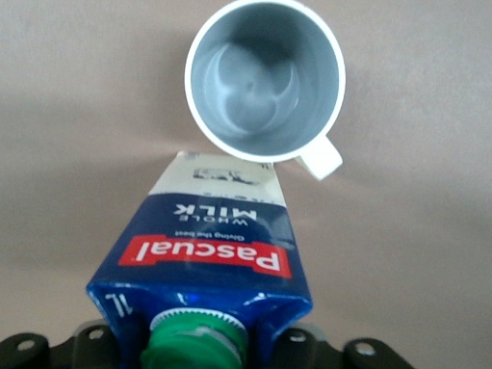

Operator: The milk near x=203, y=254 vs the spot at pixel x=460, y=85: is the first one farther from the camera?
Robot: No.
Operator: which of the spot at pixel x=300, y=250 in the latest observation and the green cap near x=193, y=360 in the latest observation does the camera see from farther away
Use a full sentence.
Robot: Of the spot at pixel x=300, y=250 in the latest observation and the green cap near x=193, y=360 in the latest observation, the more remote from the camera is the spot at pixel x=300, y=250 in the latest observation.
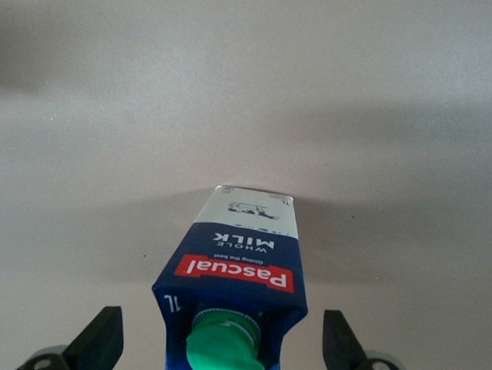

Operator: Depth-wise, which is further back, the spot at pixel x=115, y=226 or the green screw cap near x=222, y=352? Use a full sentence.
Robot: Comparing how far the spot at pixel x=115, y=226 and the green screw cap near x=222, y=352 are from the camera, the farther is the spot at pixel x=115, y=226.
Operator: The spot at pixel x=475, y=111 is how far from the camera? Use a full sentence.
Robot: Seen from the camera, the spot at pixel x=475, y=111 lies at a depth of 0.302 meters.
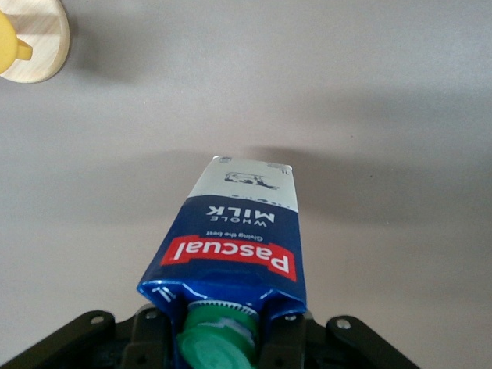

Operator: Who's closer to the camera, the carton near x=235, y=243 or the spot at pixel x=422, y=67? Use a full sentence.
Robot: Between the spot at pixel x=422, y=67 and the carton near x=235, y=243, the nearer to the camera turns out to be the carton near x=235, y=243.
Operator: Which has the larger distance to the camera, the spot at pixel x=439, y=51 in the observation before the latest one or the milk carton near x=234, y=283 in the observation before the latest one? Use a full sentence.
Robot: In terms of distance to the camera, between the spot at pixel x=439, y=51 in the observation before the latest one and the milk carton near x=234, y=283 in the observation before the latest one the larger belongs to the spot at pixel x=439, y=51 in the observation before the latest one.
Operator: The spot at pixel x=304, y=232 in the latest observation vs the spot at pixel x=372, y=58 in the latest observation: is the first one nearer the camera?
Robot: No.
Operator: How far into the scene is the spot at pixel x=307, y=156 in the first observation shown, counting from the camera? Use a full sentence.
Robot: The spot at pixel x=307, y=156 in the first observation shown is at a depth of 0.209 meters.
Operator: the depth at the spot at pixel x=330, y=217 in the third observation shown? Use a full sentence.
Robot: The distance from the camera to the spot at pixel x=330, y=217 in the third observation shown comes out to 0.412 meters.
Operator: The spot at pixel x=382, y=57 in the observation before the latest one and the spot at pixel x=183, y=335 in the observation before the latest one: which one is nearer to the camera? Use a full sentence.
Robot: In the comparison between the spot at pixel x=382, y=57 in the observation before the latest one and the spot at pixel x=183, y=335 in the observation before the latest one, the closer to the camera is the spot at pixel x=183, y=335 in the observation before the latest one.
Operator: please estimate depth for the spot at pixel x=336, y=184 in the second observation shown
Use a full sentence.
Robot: From the lens, the spot at pixel x=336, y=184 in the second observation shown is about 0.326 meters away.
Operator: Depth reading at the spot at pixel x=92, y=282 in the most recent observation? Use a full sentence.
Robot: The distance from the camera to the spot at pixel x=92, y=282 in the most recent observation is 0.488 meters.
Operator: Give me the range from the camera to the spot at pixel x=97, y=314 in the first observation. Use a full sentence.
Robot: Relative to the camera, the spot at pixel x=97, y=314 in the first observation sits at a depth of 0.317 meters.
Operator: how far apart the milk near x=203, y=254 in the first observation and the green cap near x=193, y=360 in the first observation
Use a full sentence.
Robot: The real-world distance between the milk near x=203, y=254 in the first observation and the green cap near x=193, y=360 in the first observation is approximately 0.032 meters.
